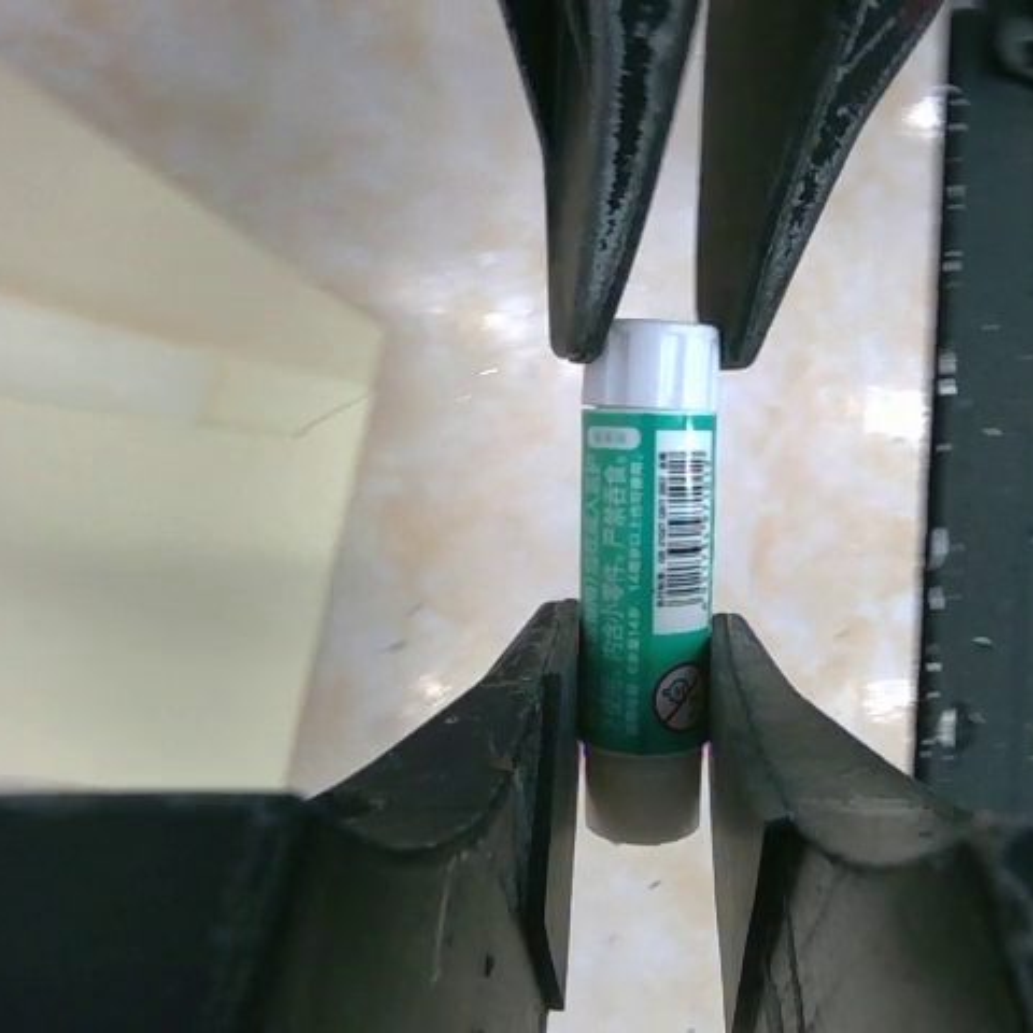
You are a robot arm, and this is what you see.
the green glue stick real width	2 centimeters
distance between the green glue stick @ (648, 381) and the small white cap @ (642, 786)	6 centimeters
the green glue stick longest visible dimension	7 centimeters
